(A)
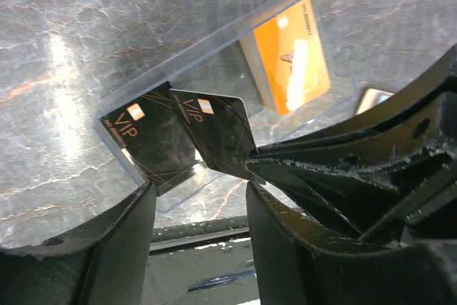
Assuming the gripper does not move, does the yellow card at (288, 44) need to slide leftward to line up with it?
Yes.
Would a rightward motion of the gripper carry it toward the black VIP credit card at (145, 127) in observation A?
No.
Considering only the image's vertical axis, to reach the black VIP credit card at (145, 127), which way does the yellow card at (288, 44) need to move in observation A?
Down.
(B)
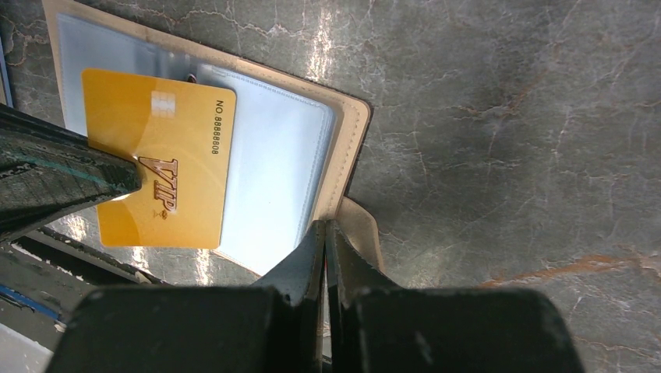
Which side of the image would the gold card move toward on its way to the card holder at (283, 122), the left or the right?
Right.
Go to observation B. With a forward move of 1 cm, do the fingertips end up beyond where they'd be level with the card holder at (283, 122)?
No.
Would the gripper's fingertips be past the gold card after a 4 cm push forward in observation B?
Yes.
